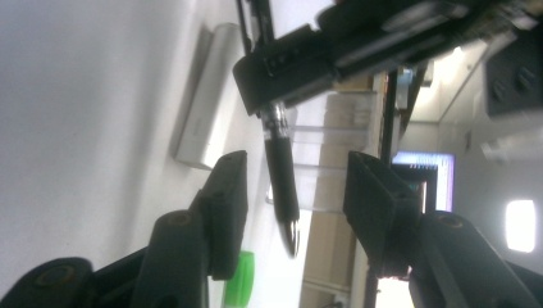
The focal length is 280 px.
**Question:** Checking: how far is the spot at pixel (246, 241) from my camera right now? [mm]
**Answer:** About 260mm

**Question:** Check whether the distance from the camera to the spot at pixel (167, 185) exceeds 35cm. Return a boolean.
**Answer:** False

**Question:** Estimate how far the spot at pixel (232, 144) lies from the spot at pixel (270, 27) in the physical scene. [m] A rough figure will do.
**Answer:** About 0.11m

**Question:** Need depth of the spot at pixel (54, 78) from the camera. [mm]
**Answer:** About 97mm

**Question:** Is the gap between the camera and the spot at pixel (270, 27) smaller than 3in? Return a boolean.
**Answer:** False

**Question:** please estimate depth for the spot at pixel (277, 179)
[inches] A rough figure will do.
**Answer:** About 5in

